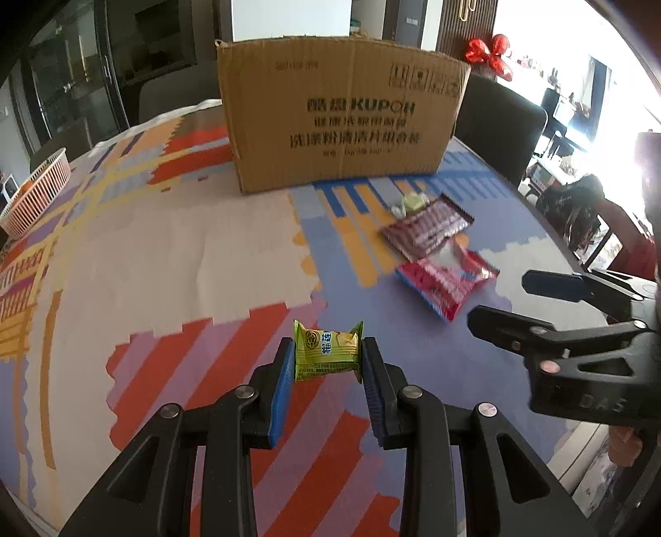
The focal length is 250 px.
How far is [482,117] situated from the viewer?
0.54 meters

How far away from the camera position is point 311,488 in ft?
0.35

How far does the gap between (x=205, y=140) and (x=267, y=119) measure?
0.23 meters

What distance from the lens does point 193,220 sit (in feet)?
0.72

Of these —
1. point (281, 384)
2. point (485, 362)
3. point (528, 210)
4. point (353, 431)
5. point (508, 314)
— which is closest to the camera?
point (281, 384)

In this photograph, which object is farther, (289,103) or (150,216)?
(150,216)

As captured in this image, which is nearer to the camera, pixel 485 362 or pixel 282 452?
pixel 282 452

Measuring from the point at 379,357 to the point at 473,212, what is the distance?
23.1cm

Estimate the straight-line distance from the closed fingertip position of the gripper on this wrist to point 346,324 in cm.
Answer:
4.0

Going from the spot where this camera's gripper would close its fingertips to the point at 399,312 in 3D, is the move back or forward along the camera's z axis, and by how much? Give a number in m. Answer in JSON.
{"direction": "forward", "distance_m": 0.043}

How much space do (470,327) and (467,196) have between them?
20.7 centimetres

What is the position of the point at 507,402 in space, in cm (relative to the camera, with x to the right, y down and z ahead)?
(12.9, 8.7, 13.3)

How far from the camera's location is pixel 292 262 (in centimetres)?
19.5

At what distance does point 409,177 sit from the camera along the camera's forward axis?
0.891 ft

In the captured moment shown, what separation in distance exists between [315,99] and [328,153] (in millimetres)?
58

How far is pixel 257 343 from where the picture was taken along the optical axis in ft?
0.52

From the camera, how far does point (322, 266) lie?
19.3cm

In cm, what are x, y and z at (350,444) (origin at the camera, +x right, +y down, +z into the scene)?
(1.3, 9.4, 12.4)

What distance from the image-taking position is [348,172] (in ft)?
0.81

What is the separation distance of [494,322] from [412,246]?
0.11m

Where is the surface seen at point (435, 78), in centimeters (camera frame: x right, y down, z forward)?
(10.0, -18.8, 16.3)

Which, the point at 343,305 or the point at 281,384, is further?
the point at 343,305

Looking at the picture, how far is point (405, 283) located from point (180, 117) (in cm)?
60.3

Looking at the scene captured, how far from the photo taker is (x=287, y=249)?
0.661 ft

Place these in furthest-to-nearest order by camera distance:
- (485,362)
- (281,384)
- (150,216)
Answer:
(150,216) → (485,362) → (281,384)

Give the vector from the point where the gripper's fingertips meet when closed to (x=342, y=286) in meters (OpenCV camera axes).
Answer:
(0.011, -0.031, 0.053)

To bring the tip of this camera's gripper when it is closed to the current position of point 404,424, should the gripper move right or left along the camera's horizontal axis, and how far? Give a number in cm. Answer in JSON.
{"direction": "right", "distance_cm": 2.4}
